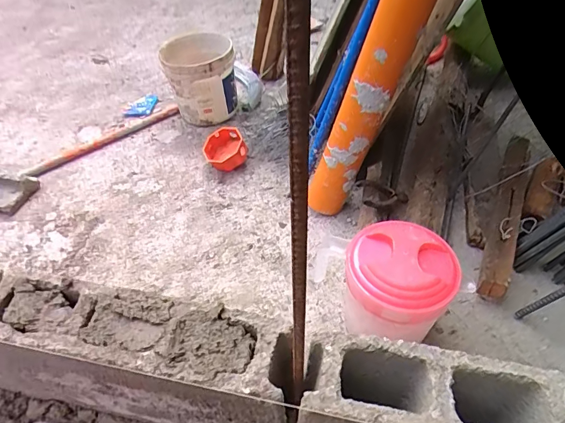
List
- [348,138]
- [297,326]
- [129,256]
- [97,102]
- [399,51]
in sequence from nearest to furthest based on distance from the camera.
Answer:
[297,326], [399,51], [348,138], [129,256], [97,102]

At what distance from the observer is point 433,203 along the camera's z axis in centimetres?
86.8

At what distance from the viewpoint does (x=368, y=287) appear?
23.05 inches

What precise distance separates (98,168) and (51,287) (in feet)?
2.06

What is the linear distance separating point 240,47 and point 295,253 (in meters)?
1.32

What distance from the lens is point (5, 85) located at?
4.690 feet

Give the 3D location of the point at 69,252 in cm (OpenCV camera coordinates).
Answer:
(-46.0, 8.9, 89.2)

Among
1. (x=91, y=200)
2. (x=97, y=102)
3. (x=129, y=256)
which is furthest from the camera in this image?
(x=97, y=102)

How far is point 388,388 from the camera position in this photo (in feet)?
1.61

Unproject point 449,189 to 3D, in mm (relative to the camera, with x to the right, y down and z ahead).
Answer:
(366, -49, 906)

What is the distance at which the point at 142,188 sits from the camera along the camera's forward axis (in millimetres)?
1010

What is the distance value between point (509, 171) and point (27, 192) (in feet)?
3.67

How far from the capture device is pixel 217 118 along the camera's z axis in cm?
115.9

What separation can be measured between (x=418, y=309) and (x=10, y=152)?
1144 mm

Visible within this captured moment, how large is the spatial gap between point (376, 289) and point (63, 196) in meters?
0.81

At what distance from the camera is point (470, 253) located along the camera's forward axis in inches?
33.15

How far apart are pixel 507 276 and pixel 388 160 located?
35.0 centimetres

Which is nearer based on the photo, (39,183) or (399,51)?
(399,51)

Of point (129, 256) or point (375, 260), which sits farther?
point (129, 256)

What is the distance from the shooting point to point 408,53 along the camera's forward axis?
2.161 ft

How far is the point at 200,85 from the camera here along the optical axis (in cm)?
103.3

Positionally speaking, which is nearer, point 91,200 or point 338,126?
point 338,126

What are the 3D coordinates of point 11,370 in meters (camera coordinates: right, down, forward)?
(-0.359, 0.211, 0.547)
